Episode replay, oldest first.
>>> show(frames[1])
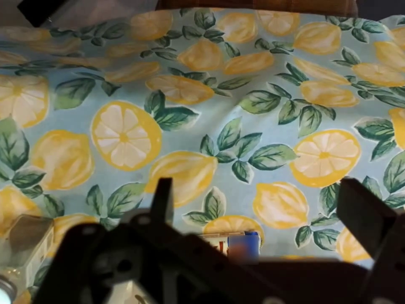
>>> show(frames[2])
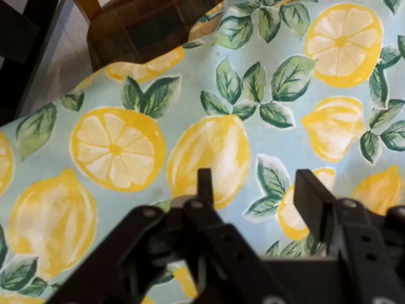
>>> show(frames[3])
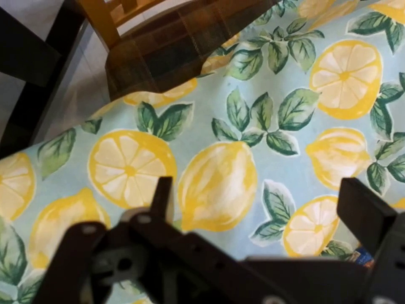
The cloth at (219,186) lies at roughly 30.5 cm from the camera.
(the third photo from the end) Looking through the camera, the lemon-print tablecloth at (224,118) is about 33.9 cm away.
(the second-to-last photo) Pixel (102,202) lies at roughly 28.8 cm from the camera.
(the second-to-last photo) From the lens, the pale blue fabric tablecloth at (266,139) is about 30.9 cm away.
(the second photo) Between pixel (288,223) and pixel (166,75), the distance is 19.3 cm.
